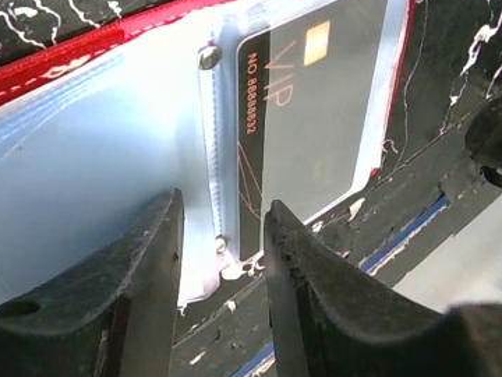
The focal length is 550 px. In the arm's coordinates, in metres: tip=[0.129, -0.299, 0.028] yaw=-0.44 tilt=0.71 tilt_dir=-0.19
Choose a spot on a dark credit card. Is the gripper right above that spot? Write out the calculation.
Dark credit card: pixel (303, 71)
Spot straight below the gripper: (209, 198)
Error right in the image ≈ 0.031 m
Error up in the image ≈ 0.030 m
Image right, in the arm's axes = (cos(yaw), sin(yaw)) = (cos(-0.44), sin(-0.44)) = (0.905, -0.426)
Image up, in the arm's axes = (-sin(yaw), cos(yaw)) = (0.426, 0.905)
Move = error right * image right + error up * image up = 0.031 * (0.905, -0.426) + 0.030 * (0.426, 0.905) = (0.041, 0.014) m
Goal = tip + move = (0.129, -0.299) + (0.041, 0.014) = (0.170, -0.285) m
Length of the move = sqrt(0.041^2 + 0.014^2) = 0.043 m
Lined up (within 0.02 m)? 0.043 >= 0.02, so no
